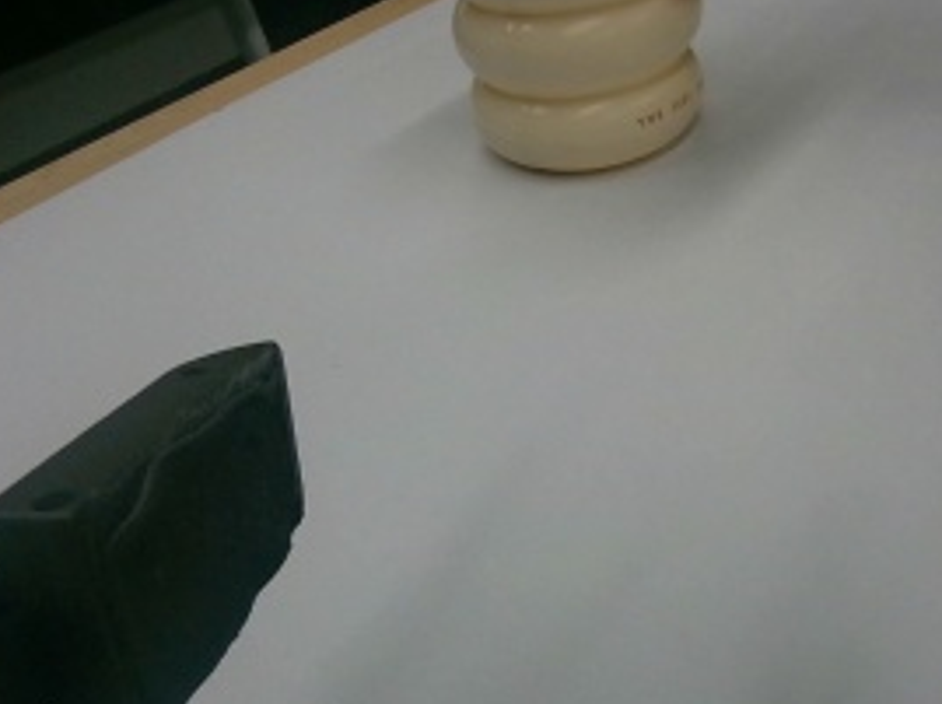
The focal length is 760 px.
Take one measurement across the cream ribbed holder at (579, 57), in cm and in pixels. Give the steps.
Physical size ≈ 9.3 cm
Edge pixels: (474, 82), (698, 82)
Size in the image = 698 − 474 = 224 px
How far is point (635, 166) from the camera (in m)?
0.328
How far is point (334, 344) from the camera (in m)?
0.266
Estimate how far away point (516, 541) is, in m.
0.199
